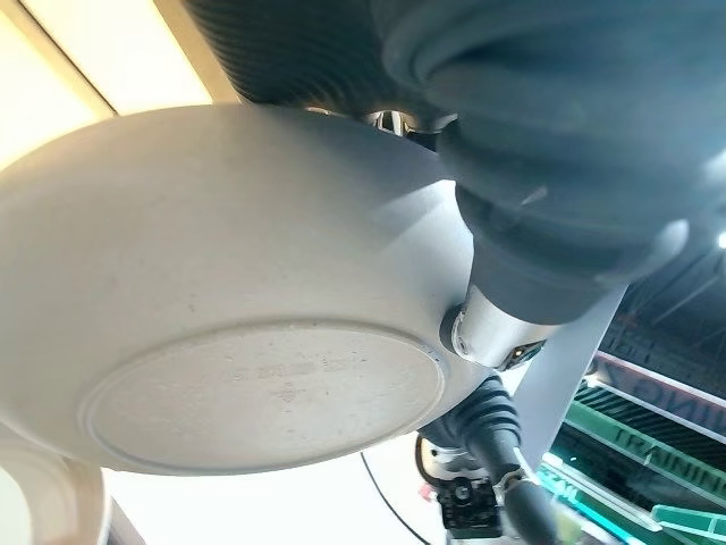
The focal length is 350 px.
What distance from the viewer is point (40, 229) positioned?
0.072 meters

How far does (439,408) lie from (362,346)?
0.070 metres

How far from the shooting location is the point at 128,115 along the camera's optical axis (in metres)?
0.075

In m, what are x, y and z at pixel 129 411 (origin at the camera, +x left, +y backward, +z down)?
(0.073, -0.108, 0.036)

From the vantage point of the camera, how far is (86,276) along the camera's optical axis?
77mm

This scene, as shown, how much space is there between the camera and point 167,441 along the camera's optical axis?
0.125m

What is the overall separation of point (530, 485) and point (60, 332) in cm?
24.7

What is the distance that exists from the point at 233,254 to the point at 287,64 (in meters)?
0.040

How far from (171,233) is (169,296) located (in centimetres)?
1.5

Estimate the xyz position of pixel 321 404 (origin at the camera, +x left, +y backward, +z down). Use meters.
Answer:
(0.018, -0.129, 0.041)

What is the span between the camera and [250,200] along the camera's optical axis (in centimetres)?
7.7

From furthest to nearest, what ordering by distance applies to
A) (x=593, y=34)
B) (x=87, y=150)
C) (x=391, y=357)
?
(x=391, y=357)
(x=87, y=150)
(x=593, y=34)

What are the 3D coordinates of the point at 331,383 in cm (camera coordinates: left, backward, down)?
(1.3, -11.7, 3.0)

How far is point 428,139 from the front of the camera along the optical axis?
0.113 meters

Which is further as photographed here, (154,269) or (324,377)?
(324,377)

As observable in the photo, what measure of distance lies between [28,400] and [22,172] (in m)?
0.063

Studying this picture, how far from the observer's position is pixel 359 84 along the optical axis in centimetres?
7.2

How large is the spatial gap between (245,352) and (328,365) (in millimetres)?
25

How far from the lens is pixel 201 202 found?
0.076 m

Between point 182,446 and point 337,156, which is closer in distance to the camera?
point 337,156

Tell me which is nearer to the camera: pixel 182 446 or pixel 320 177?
pixel 320 177

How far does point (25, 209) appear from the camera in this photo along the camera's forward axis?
0.070 metres

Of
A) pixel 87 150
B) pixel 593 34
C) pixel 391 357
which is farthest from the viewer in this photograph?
pixel 391 357
